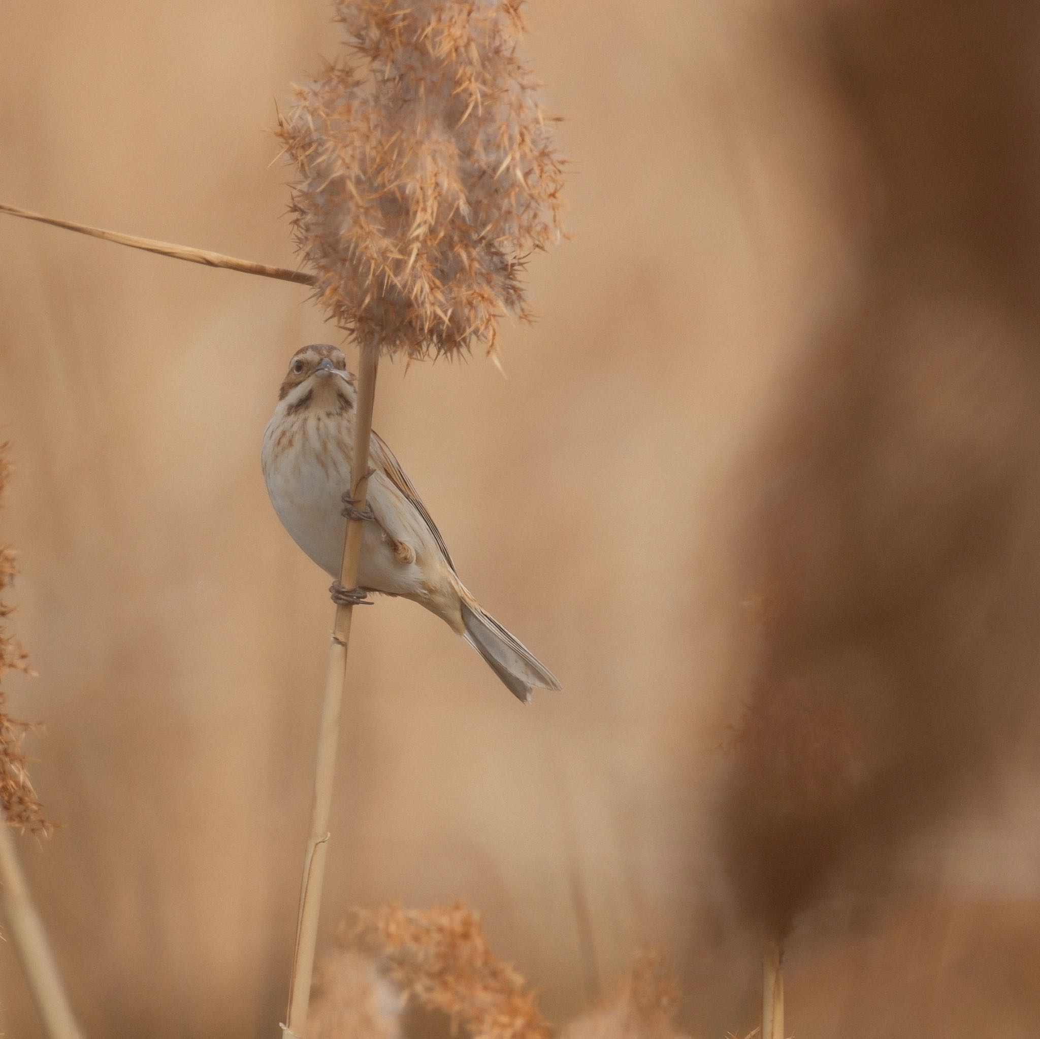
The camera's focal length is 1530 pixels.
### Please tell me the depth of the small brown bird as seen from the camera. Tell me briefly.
Close to 18.4 inches.

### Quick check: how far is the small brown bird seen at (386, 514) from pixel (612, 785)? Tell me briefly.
Roughly 5.9 inches.

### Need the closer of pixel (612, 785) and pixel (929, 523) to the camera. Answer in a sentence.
Pixel (929, 523) is closer to the camera.

